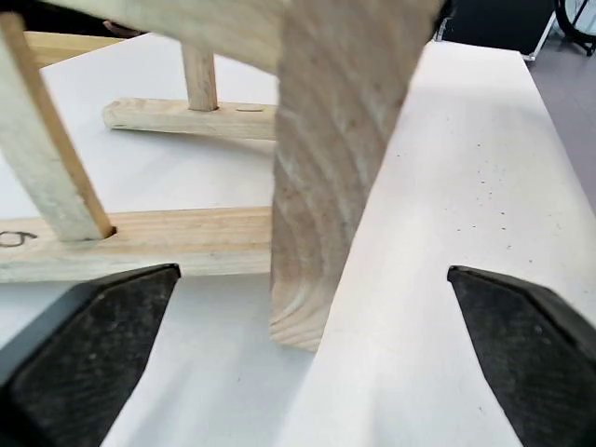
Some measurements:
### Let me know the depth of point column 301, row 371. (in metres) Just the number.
0.133

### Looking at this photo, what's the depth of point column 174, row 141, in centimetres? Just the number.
26.5

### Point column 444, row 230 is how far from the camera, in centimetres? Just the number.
20.2

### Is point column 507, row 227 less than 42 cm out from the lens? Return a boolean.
True

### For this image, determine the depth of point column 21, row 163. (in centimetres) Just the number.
11.3

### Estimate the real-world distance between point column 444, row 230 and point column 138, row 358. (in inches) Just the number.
7.7

